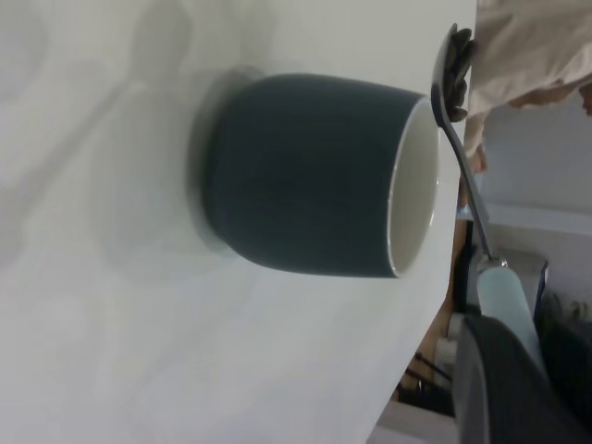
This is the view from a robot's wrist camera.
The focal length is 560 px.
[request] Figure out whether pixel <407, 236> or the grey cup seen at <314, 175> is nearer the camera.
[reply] The grey cup seen at <314, 175>.
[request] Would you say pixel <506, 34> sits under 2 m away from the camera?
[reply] Yep.
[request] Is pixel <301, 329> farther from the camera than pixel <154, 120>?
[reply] Yep.
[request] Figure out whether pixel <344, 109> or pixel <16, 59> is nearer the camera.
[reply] Pixel <16, 59>.
